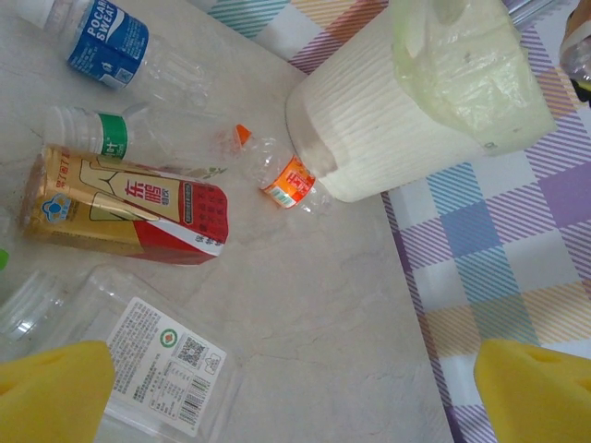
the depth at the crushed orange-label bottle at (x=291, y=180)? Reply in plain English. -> 16.9 in or so.
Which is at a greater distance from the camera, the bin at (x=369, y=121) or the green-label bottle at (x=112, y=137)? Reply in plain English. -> It's the bin.
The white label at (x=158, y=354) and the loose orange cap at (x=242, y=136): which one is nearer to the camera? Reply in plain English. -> The white label is closest.
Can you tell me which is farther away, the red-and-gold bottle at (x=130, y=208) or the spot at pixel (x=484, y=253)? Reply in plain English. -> That's the spot at pixel (x=484, y=253).
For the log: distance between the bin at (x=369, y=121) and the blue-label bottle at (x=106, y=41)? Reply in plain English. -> Somewhere around 11.9 in.
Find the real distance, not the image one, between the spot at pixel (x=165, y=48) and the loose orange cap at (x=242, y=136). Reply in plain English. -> My estimate is 4.7 in.
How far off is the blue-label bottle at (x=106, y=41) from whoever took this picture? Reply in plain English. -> About 11.4 in.
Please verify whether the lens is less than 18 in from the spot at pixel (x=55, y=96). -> Yes.
